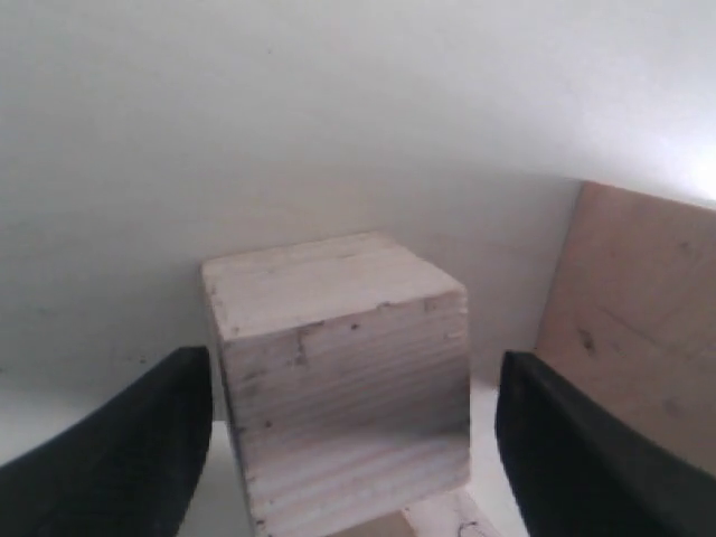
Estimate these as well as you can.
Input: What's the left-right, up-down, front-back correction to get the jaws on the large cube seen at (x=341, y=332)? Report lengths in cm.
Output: left by 0.4; up by 1.8; back by 0.7
